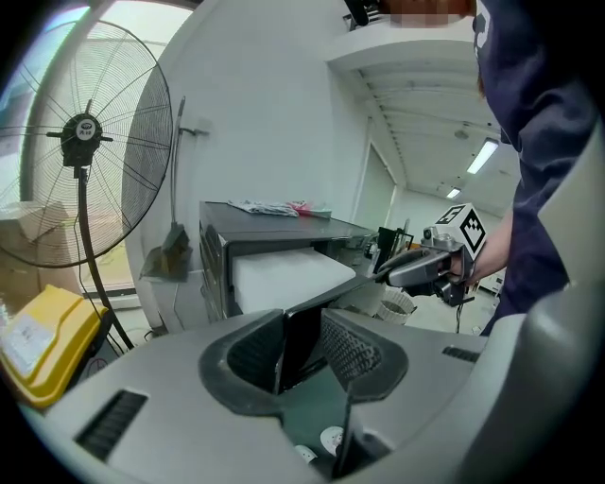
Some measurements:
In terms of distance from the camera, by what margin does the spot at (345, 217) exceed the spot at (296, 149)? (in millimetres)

1069 mm

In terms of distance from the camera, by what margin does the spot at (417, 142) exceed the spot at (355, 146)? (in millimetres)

474 mm

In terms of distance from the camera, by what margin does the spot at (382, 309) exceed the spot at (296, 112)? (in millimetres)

230 mm

